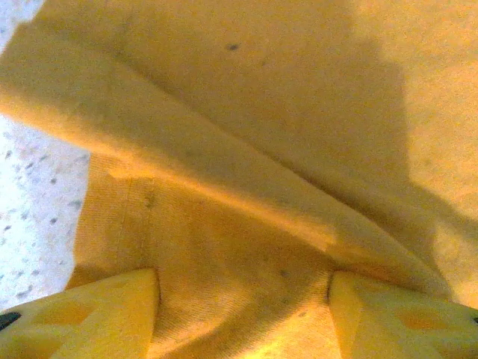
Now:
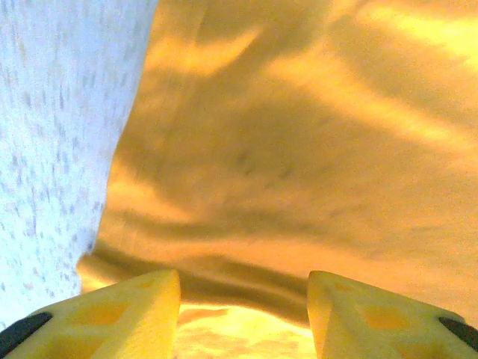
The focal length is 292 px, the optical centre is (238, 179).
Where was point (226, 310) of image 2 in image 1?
out of view
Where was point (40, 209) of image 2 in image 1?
out of view
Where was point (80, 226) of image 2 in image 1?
out of view
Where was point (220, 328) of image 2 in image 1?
out of view
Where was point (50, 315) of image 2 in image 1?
on the gripper
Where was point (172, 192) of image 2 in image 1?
out of view
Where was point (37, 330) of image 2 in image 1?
on the gripper
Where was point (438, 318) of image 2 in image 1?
on the gripper
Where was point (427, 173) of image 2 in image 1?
out of view
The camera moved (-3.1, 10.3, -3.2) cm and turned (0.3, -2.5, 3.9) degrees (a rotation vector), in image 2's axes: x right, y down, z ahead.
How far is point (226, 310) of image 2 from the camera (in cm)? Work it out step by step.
Match in image 1: out of view, so can't triangulate
Estimated depth ≈ 14.5 cm
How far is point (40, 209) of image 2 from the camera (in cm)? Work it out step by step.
Match in image 1: out of view, so can't triangulate
Estimated depth ≈ 14.6 cm
